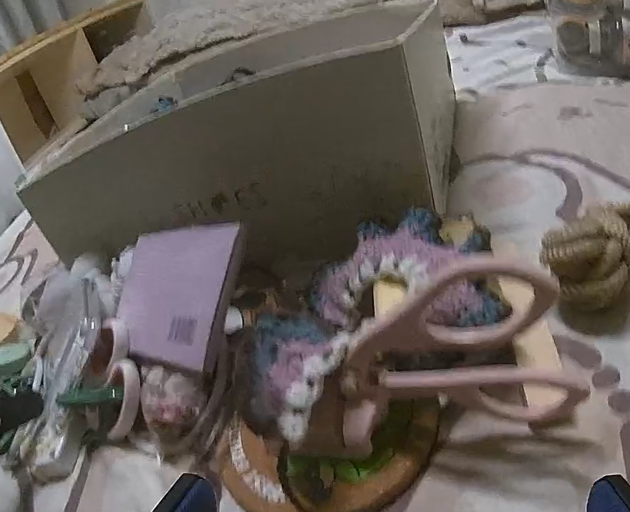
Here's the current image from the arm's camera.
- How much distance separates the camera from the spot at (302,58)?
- Roughly 445 mm from the viewpoint.
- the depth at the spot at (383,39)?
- The depth is 409 mm.
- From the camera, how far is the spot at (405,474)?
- Its depth is about 139 mm.
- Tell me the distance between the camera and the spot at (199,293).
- Approximately 195 mm.
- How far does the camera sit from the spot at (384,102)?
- Its depth is about 195 mm.
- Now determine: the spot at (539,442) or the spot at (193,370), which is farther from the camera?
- The spot at (193,370) sits farther back.
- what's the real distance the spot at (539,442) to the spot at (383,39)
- Looks like 400 mm.
